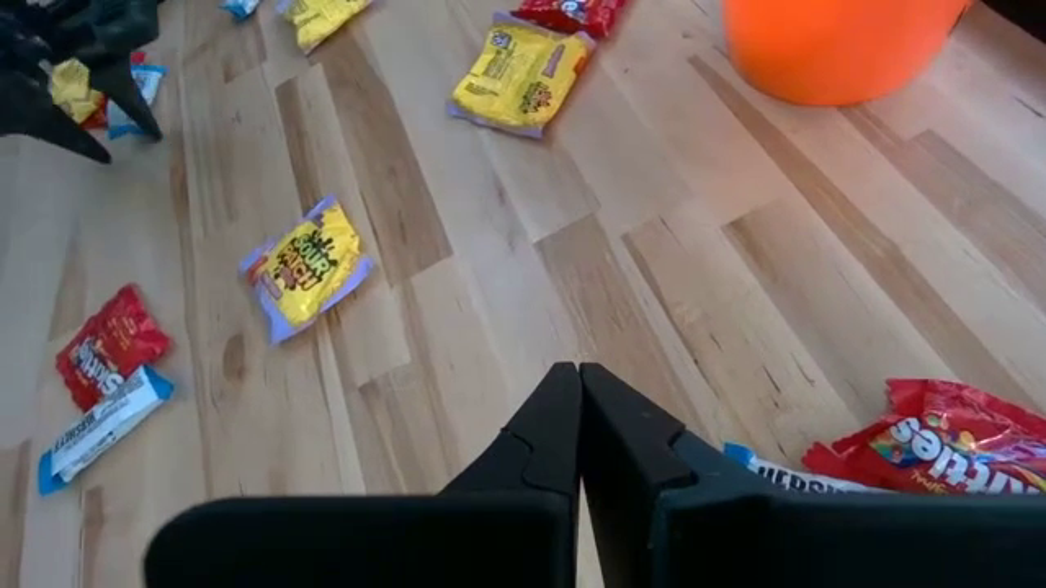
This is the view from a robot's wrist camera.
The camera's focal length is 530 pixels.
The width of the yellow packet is 7.4 cm.
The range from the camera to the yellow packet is 32.5 cm.
